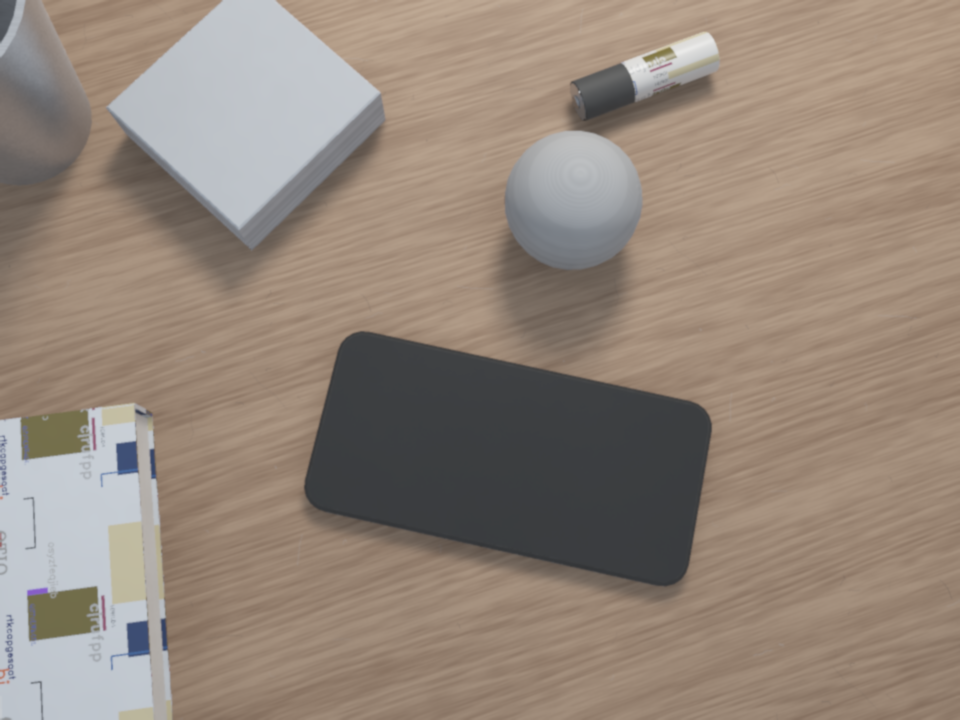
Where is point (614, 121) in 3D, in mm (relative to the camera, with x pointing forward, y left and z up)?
(460, -61, 108)

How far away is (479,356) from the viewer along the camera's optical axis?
429 millimetres

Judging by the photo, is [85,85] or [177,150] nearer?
[177,150]

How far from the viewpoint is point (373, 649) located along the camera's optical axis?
1.345 ft

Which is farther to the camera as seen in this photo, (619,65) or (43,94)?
(619,65)

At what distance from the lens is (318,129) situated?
16.86 inches

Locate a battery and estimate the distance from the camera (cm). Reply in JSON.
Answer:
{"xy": [644, 76], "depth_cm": 44.6}

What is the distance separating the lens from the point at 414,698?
406 mm

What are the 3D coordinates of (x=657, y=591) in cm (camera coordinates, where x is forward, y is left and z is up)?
(41.6, -7.2, -9.4)

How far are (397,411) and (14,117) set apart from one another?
0.610 feet

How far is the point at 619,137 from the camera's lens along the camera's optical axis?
458 mm

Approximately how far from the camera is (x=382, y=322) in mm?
439

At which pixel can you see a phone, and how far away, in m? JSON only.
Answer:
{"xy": [510, 458], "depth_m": 0.419}

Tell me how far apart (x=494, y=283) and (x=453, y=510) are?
0.10m

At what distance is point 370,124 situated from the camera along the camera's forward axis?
17.64 inches

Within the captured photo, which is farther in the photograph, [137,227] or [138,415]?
[137,227]

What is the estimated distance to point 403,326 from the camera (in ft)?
1.44

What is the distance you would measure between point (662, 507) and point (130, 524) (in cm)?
21.1

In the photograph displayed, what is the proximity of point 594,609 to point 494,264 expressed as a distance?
0.15 metres
